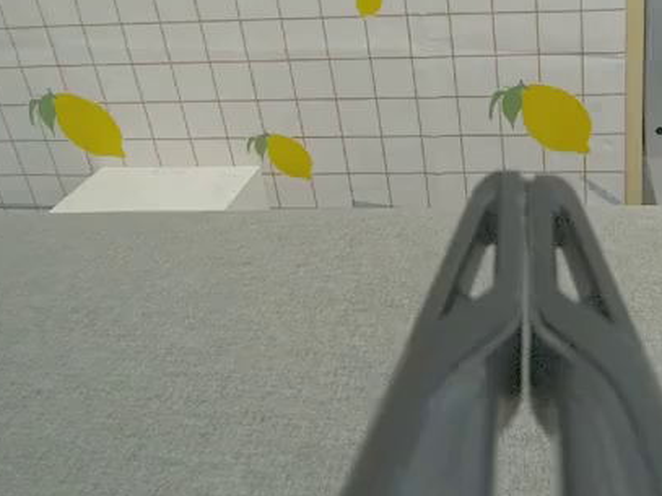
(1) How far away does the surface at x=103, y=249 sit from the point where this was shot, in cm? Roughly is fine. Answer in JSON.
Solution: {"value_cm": 46}
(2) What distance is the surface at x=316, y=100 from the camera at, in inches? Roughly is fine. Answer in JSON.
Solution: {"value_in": 39}
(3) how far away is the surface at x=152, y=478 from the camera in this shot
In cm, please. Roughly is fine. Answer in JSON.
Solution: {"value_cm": 30}
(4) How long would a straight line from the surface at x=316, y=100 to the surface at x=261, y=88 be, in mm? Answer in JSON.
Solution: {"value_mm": 70}
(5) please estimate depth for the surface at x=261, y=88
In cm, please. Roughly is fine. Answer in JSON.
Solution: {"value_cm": 101}
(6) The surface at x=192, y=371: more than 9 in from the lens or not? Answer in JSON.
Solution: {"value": true}
